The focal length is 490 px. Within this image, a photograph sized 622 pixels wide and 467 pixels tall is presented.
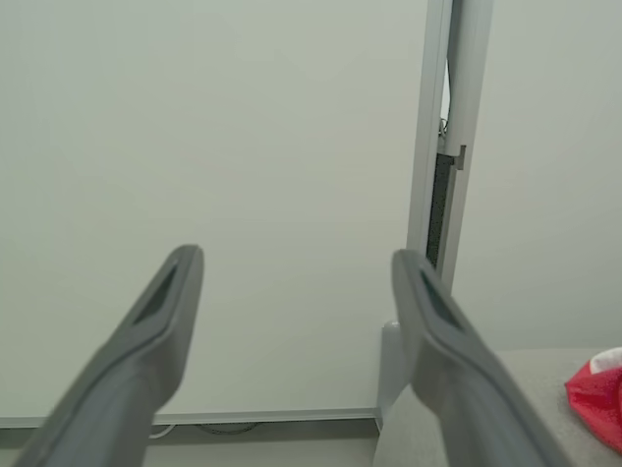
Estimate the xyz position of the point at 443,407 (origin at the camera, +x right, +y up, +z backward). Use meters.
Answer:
(0.022, -0.029, -0.081)

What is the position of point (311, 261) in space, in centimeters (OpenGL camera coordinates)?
(0.1, -3.8, -67.3)

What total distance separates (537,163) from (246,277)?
0.427 metres

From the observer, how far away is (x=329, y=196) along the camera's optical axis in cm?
64.2

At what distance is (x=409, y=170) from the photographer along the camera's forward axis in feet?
2.096

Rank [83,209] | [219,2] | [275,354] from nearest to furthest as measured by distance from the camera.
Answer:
[219,2] < [83,209] < [275,354]

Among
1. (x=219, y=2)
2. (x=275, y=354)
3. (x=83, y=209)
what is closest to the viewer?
(x=219, y=2)

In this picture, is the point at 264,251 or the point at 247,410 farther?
the point at 247,410

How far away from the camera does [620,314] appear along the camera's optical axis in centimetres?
74.6

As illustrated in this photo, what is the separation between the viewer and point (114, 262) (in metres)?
0.651

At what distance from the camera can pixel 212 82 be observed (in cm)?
58.2

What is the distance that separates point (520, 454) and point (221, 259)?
614 millimetres

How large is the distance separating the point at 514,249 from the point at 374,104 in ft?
0.965

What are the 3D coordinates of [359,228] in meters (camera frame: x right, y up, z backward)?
(0.066, 0.007, -0.661)

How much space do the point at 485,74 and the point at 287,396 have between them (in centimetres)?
54.2

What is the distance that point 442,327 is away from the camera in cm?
8.5

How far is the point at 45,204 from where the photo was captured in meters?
0.617

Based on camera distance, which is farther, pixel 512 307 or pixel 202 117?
pixel 512 307

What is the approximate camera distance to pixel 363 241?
0.669m

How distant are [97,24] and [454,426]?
61.0 centimetres

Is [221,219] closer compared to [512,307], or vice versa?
[221,219]

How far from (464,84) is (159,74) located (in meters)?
0.375

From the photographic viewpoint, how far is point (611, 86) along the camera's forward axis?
61.8cm
